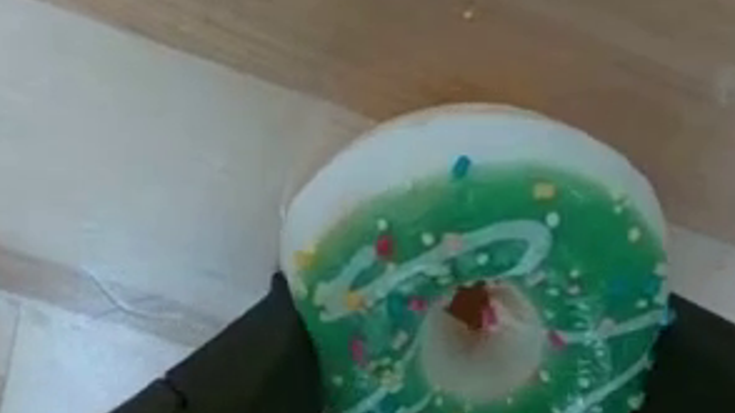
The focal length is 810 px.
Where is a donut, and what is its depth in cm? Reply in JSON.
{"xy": [473, 231], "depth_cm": 8.2}
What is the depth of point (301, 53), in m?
0.09
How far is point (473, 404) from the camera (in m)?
0.09
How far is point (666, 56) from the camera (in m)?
0.09
